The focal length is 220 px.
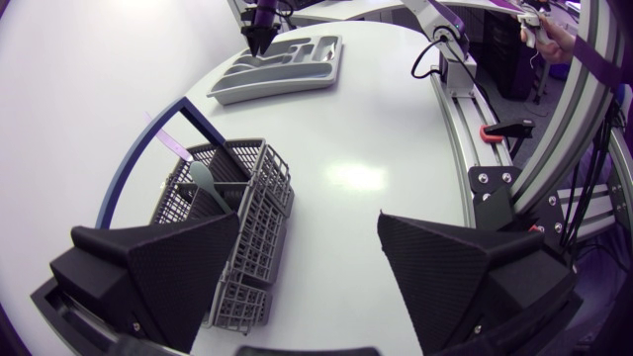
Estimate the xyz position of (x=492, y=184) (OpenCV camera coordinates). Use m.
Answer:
(0.231, 0.029, 0.210)

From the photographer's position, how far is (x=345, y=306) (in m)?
0.23

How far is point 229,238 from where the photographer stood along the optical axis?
0.09 meters

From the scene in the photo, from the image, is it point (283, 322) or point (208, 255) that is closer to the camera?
point (208, 255)

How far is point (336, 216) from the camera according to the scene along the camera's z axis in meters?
0.31

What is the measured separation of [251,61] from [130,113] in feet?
1.57

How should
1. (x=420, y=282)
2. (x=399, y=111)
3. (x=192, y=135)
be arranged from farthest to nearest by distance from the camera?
(x=192, y=135)
(x=399, y=111)
(x=420, y=282)

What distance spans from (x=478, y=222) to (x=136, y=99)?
37.84 inches

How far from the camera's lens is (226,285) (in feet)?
0.55

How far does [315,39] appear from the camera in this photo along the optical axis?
24.86 inches

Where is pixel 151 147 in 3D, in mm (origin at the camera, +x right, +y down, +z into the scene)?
(-519, -45, 620)

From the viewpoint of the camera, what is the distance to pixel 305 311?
233 millimetres

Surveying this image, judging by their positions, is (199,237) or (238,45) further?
(238,45)

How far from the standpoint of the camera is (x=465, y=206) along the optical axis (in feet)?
0.78

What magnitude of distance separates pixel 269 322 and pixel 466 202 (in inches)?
11.85

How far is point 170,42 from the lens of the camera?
2.384 feet

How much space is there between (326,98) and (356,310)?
408mm
